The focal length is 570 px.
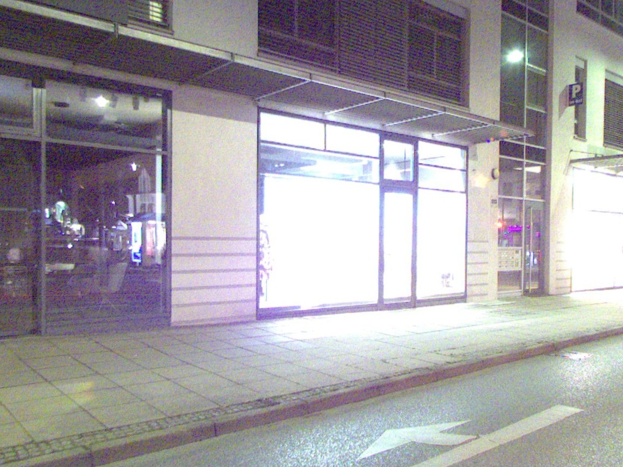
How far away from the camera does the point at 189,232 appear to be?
8.81 m

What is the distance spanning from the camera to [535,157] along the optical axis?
15.7m

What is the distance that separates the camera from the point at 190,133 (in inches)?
348

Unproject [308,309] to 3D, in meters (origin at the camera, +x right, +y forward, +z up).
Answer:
(-0.06, 10.36, -1.33)

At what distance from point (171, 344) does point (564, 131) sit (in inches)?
533

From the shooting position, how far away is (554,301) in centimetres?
1397

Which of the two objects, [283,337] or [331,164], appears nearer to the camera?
[283,337]

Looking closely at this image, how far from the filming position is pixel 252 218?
960cm

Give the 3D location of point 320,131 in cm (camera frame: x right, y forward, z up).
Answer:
(15, 1068, 180)

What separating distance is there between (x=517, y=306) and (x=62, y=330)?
9278 millimetres

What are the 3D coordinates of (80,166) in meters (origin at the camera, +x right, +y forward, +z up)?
(-5.83, 14.26, 1.62)

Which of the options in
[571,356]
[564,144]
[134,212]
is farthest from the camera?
[564,144]

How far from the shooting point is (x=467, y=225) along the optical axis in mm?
13357

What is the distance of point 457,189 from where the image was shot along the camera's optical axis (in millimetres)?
13340

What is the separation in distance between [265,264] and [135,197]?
11.2 feet

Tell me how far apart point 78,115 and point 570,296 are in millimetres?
12443

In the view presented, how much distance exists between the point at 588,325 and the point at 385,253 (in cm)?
399

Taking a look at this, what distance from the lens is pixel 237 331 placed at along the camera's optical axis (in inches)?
328

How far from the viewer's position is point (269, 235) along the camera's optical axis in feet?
33.6

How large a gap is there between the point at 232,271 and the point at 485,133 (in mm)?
6792

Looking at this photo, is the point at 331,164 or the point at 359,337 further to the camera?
the point at 331,164

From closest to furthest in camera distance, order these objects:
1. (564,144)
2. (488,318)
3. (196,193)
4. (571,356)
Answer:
(571,356), (196,193), (488,318), (564,144)
